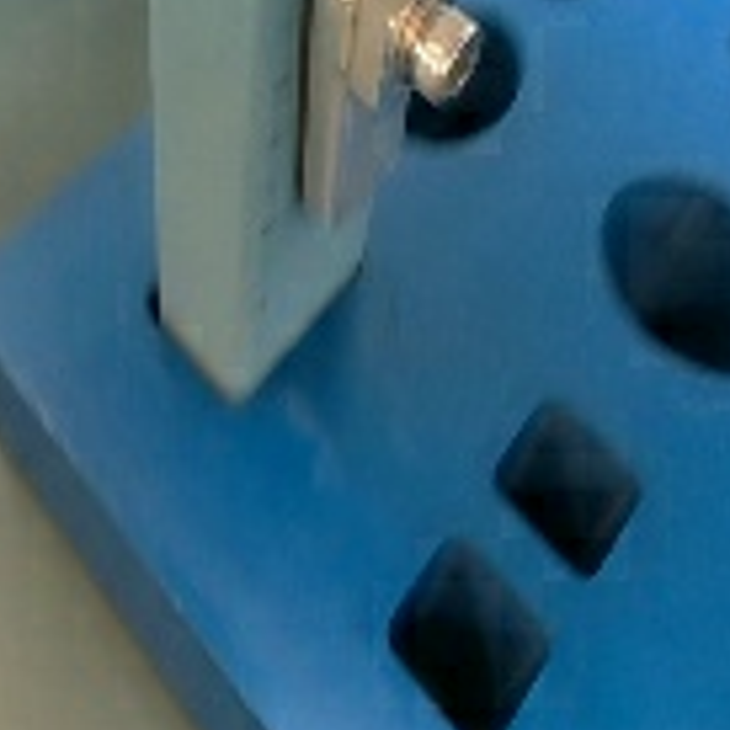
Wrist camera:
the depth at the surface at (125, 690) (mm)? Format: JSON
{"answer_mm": 179}
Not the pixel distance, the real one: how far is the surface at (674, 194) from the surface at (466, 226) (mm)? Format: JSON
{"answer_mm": 52}
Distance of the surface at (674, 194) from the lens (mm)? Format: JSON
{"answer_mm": 201}
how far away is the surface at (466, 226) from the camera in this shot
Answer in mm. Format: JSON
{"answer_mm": 184}
